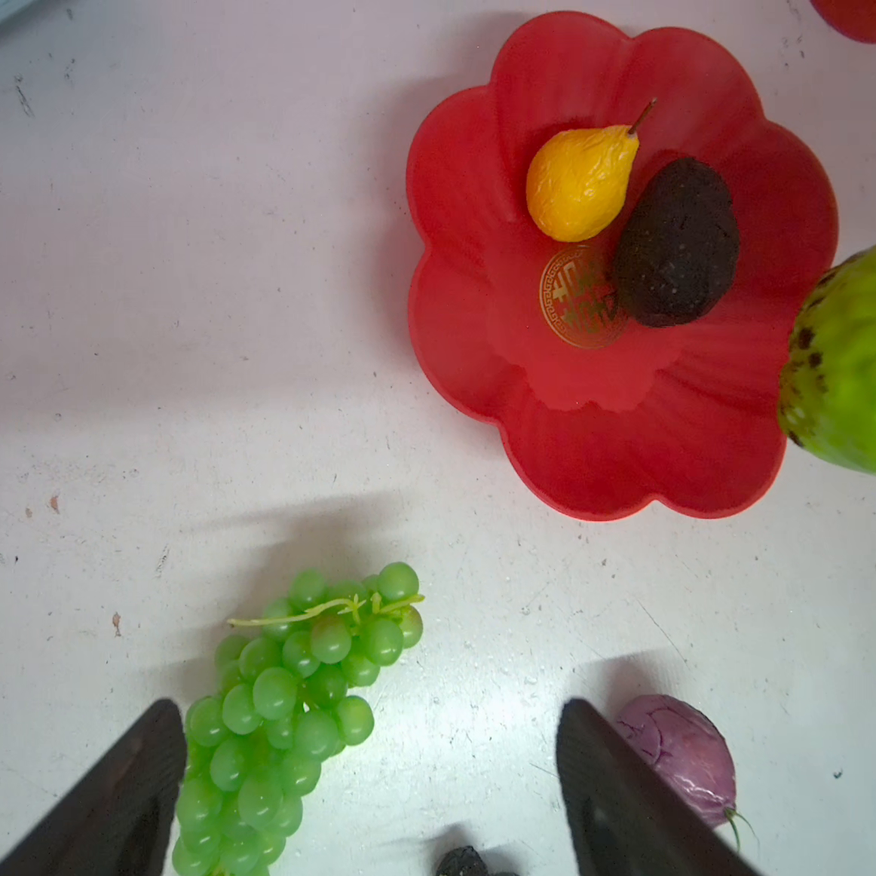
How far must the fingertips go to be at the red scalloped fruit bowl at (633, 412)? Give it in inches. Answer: 10.8 inches
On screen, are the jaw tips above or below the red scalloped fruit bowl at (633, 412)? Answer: below
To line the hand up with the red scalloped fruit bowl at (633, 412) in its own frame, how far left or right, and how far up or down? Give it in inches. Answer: right 6.4 inches; down 1.3 inches
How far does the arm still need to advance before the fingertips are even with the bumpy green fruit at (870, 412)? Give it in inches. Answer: 3.5 inches
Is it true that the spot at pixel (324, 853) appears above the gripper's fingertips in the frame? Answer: no
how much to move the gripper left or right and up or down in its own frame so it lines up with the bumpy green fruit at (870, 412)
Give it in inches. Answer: right 6.5 inches; up 0.9 inches
